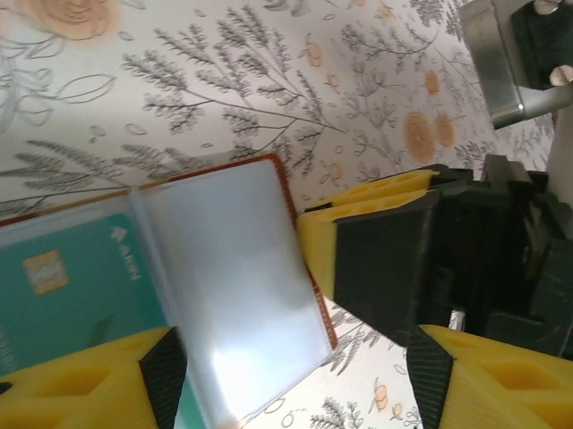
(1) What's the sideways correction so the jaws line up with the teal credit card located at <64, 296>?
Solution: About 69 mm to the left.
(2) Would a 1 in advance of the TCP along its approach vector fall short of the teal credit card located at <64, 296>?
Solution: nope
